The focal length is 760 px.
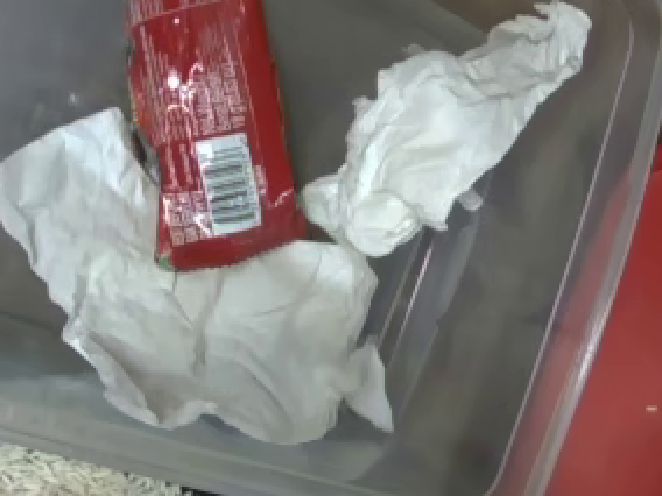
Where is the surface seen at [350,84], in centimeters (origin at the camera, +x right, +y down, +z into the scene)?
(0.8, -6.6, 30.2)

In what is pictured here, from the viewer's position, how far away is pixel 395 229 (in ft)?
0.91

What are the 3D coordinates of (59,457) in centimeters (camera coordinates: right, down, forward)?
(-9.5, 7.4, 27.1)

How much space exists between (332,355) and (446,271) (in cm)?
7.5

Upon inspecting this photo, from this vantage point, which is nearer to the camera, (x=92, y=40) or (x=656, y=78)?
(x=656, y=78)

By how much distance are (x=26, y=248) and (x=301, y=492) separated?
119 millimetres

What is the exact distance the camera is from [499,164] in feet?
0.97

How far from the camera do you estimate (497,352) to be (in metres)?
0.26

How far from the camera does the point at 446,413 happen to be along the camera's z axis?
0.924 feet

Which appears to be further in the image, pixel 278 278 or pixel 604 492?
pixel 604 492

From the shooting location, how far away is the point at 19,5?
0.854 ft

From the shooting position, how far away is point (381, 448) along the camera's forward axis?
28.4 centimetres

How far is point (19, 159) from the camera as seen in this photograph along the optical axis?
0.810 feet

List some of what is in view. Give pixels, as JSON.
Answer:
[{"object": "clear bin", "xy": [590, 294]}]

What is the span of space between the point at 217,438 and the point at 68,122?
122 millimetres

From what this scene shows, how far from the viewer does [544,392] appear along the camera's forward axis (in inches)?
9.07
